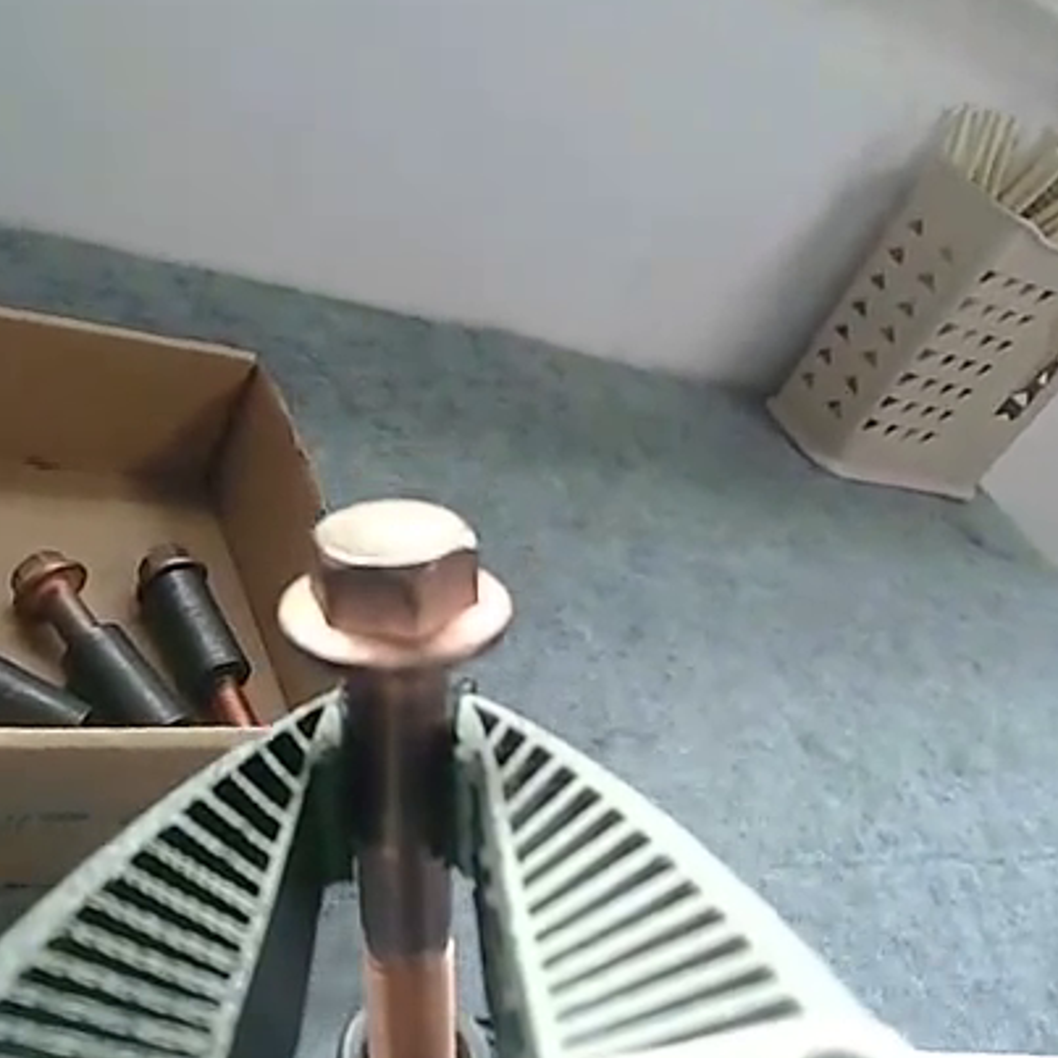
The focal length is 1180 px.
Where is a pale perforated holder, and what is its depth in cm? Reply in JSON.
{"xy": [970, 316], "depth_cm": 59.0}
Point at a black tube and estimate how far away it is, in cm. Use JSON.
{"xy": [116, 681], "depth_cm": 29.3}
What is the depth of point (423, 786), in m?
0.117
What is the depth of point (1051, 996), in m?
0.390
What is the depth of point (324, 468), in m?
0.438
